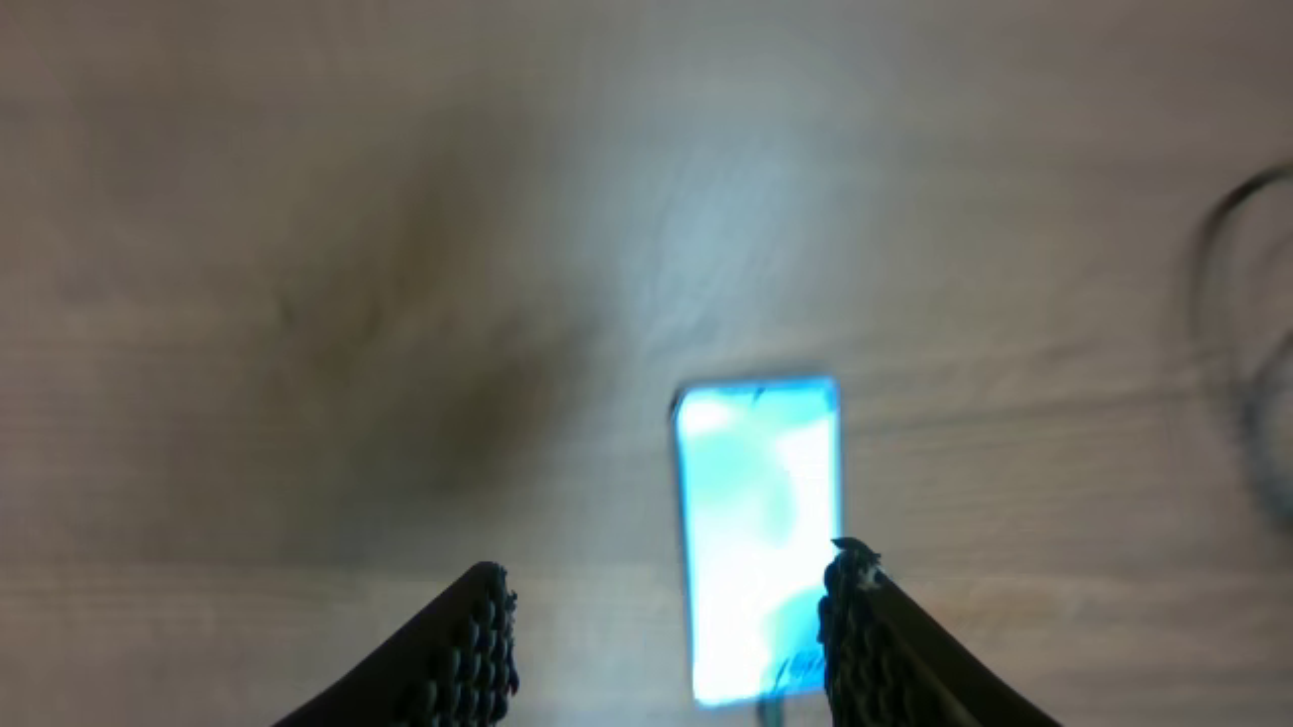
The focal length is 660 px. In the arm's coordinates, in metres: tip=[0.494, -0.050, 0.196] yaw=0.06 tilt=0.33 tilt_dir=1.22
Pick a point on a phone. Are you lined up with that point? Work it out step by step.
Phone: pixel (758, 536)
Spot straight below the gripper: (585, 370)
Offset right in the picture: about 0.079 m
Offset up in the picture: about -0.078 m
Picture right, in the arm's axes = (cos(yaw), sin(yaw)) = (cos(0.06), sin(0.06)) = (0.998, 0.060)
Picture up, in the arm's axes = (-sin(yaw), cos(yaw)) = (-0.060, 0.998)
Move = offset right * picture right + offset up * picture up = 0.079 * (0.998, 0.060) + (-0.078) * (-0.060, 0.998) = (0.084, -0.073) m
Goal = tip + move = (0.494, -0.050) + (0.084, -0.073) = (0.578, -0.123) m
Distance to move = sqrt(0.084^2 + (-0.073)^2) = 0.111 m
Lined up (within 0.02 m)? 0.111 >= 0.02, so no
